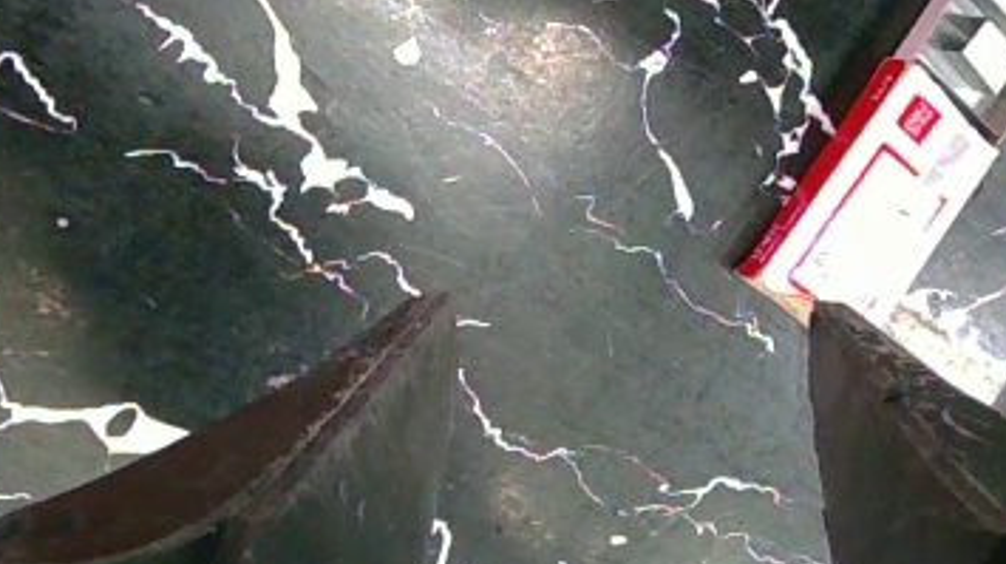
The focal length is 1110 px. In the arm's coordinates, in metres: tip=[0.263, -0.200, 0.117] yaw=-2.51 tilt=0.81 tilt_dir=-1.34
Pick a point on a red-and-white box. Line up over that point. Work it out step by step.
Red-and-white box: pixel (860, 225)
Spot straight below the gripper: (445, 209)
Error right in the image ≈ 0.103 m
Error up in the image ≈ -0.007 m
Image right, in the arm's axes = (cos(yaw), sin(yaw)) = (cos(-2.51), sin(-2.51)) = (-0.807, -0.590)
Image up, in the arm's axes = (-sin(yaw), cos(yaw)) = (0.590, -0.807)
Move = error right * image right + error up * image up = 0.103 * (-0.807, -0.590) + (-0.007) * (0.590, -0.807) = (-0.087, -0.055) m
Target = tip + move = (0.263, -0.200) + (-0.087, -0.055) = (0.176, -0.255) m
Length of the move = sqrt((-0.087)^2 + (-0.055)^2) = 0.103 m
Lined up before the move (within 0.02 m)? 0.103 >= 0.02, so no
